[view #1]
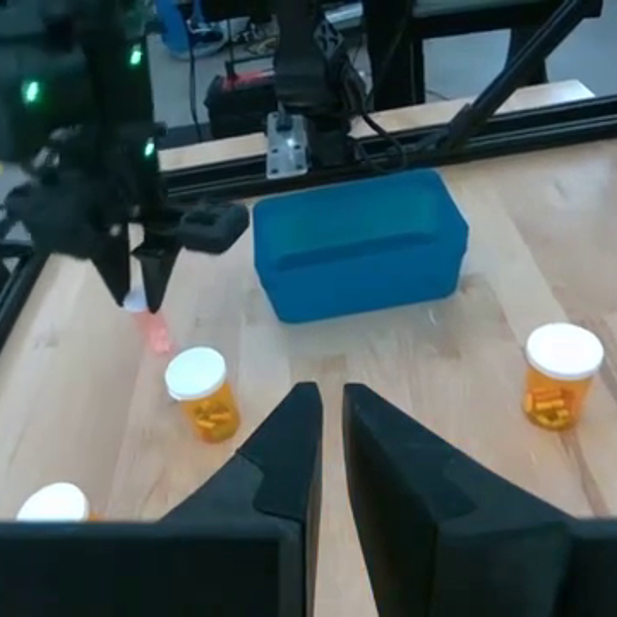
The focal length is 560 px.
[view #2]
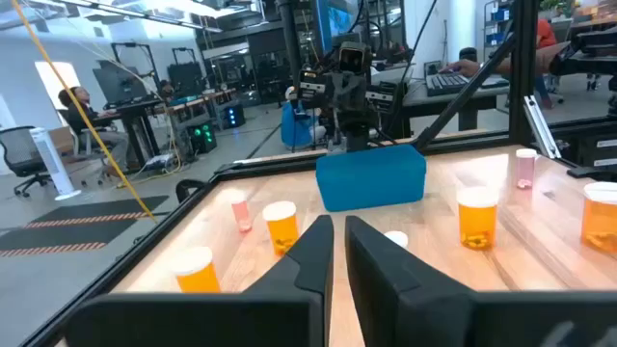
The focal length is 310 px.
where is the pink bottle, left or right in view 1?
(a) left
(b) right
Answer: (a)
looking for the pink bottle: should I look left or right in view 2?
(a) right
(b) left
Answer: (a)
